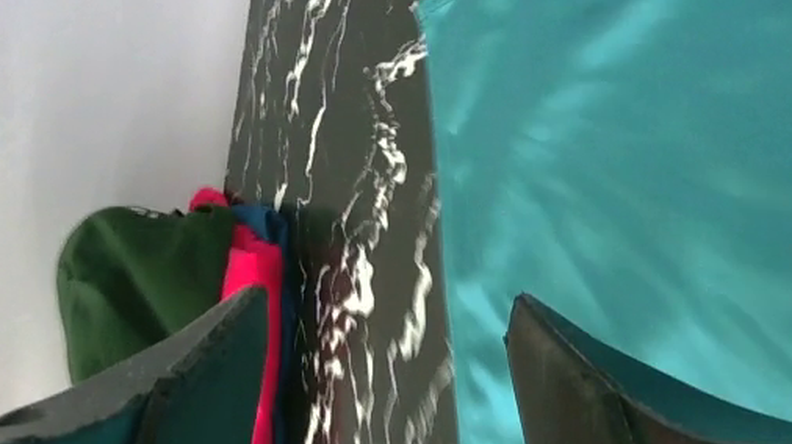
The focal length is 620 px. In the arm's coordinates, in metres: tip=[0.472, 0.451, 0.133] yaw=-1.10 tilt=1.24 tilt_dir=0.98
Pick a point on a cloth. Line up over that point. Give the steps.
Cloth: at (655, 74)
Going straight down, the gripper lands at: (649, 298)
Gap right in the image ~ 0.009 m
Gap up in the image ~ 0.077 m
Image right, in the arm's axes = (cos(yaw), sin(yaw)) = (cos(-1.10), sin(-1.10)) = (0.454, -0.891)
Image up, in the arm's axes = (-sin(yaw), cos(yaw)) = (0.891, 0.454)
Move = gap right * image right + gap up * image up = 0.009 * (0.454, -0.891) + 0.077 * (0.891, 0.454) = (0.073, 0.027) m
New position = tip + move = (0.472, 0.451) + (0.073, 0.027) = (0.545, 0.478) m
Length of the move = sqrt(0.073**2 + 0.027**2) = 0.078 m
Lined up already (within 0.02 m)? 0.078 >= 0.02, so no
